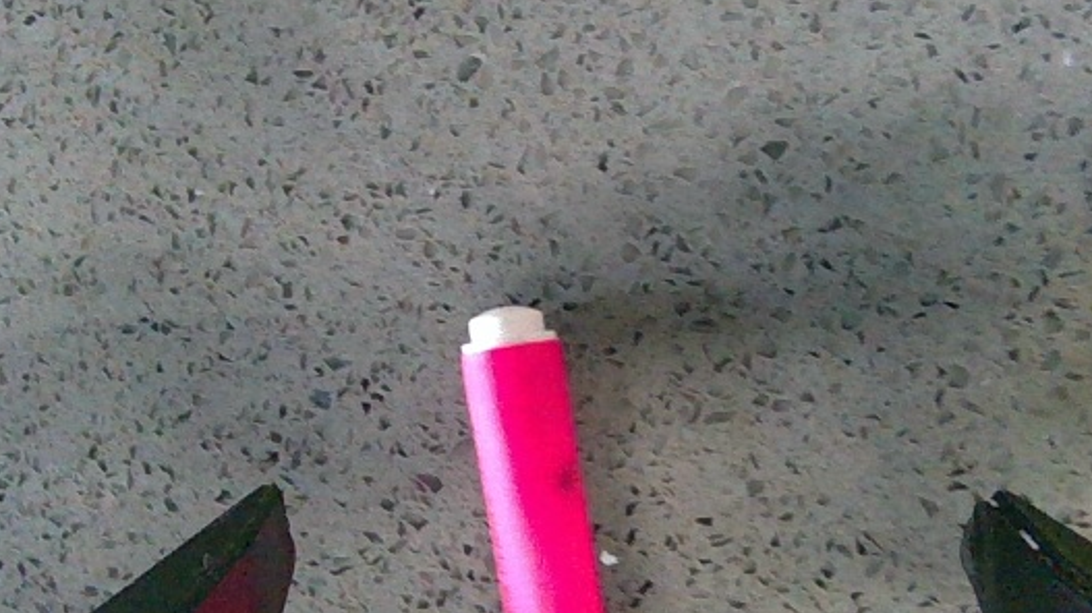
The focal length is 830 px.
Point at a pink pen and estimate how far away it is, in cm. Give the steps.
Location: (514, 375)
Edges: (497, 572), (593, 557)
Size in pixels = √((593 − 497)² + (572 − 557)²) = 97 px
Actual size ≈ 1.5 cm
Depth = focal length × actual size / size in pixels = 830 × 1.5 / 97 = 12.8 cm
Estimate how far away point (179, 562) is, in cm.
8.3
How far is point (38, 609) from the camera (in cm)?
15.3
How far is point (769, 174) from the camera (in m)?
0.126
